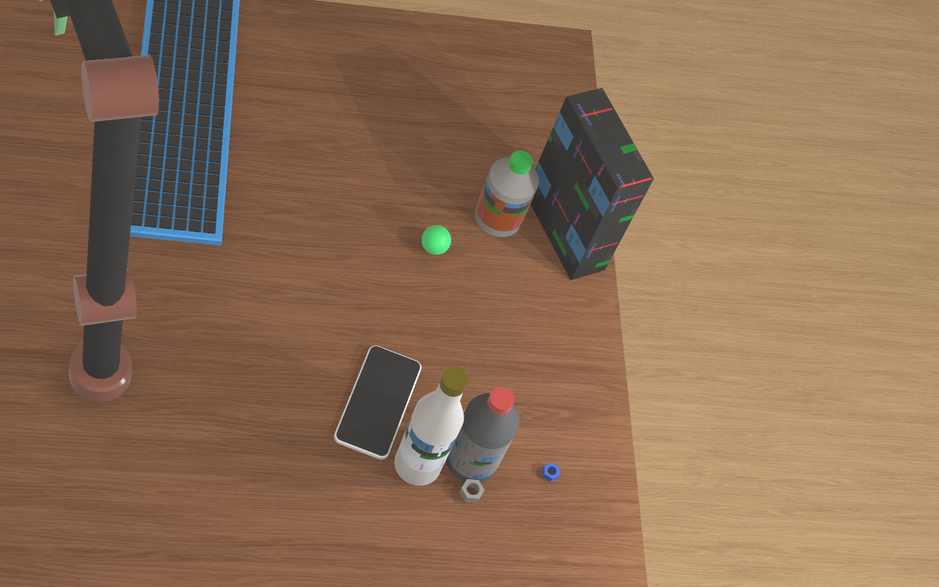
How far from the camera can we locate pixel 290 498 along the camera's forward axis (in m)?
2.05

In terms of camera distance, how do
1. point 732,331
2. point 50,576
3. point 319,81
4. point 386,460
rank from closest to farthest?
1. point 50,576
2. point 386,460
3. point 319,81
4. point 732,331

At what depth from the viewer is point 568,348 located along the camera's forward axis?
88.43 inches

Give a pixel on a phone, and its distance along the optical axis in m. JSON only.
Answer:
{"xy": [378, 402], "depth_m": 2.133}

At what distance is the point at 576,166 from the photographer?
2.20 m

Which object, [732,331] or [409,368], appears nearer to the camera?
[409,368]

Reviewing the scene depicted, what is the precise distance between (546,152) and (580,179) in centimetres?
9.1

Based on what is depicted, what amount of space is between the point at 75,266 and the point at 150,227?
10.9 centimetres

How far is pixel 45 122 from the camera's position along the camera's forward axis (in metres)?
2.25

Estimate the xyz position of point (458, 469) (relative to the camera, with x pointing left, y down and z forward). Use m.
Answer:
(0.014, 0.219, 2.094)

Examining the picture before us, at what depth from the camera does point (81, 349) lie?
2.05m

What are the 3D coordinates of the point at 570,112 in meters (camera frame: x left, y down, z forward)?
(-0.131, -0.235, 2.175)

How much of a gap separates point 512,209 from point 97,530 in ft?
2.27

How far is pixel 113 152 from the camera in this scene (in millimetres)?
1626

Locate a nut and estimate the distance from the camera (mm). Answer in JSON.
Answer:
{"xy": [552, 468], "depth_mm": 2141}

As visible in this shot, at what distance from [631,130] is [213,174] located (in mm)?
1567

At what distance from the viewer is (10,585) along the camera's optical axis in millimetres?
1921

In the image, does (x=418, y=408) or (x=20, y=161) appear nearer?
(x=418, y=408)

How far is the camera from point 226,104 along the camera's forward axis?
7.591 feet
